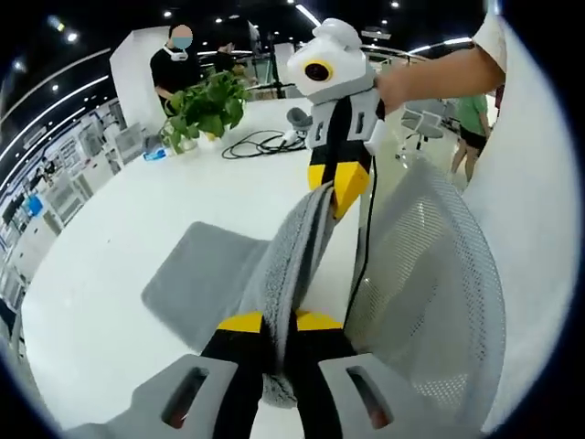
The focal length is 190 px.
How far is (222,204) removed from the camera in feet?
1.43

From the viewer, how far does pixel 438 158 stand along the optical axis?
2.09 m

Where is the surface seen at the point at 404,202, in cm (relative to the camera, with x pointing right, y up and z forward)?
(18.1, 3.2, 25.8)

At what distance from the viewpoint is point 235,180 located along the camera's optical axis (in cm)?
50.6

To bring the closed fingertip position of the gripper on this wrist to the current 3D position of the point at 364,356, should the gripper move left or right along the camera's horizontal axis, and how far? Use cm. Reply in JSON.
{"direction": "right", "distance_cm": 3.2}

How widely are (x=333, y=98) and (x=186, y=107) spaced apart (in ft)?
1.97

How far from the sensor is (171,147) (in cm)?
70.9

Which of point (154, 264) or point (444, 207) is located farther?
point (154, 264)

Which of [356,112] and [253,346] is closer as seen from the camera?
[253,346]

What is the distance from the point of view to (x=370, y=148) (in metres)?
0.15

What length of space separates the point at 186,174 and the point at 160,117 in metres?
2.78

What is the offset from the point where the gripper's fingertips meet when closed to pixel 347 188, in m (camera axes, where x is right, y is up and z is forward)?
(0.053, 0.079, 0.028)

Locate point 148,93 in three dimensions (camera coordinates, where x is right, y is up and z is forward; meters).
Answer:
(-2.126, 1.998, 1.908)

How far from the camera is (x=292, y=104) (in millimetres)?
1258

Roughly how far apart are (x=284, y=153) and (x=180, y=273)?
18.62 inches

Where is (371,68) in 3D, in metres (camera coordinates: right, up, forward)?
(0.083, 0.151, 0.129)

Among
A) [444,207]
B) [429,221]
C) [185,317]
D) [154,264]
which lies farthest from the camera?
[154,264]

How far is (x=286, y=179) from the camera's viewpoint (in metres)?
0.49

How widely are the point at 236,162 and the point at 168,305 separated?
0.47m

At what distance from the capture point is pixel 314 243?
12.5 centimetres

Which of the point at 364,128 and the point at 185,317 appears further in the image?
the point at 185,317

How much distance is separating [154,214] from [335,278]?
0.47m

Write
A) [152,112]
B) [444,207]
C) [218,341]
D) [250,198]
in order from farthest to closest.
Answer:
[152,112], [250,198], [444,207], [218,341]

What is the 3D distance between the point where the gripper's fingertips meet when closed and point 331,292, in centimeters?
16.5

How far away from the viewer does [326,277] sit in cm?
28.5

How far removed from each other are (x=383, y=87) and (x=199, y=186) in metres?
0.50

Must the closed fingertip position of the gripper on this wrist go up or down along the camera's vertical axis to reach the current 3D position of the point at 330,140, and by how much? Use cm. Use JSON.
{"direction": "up", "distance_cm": 13.4}
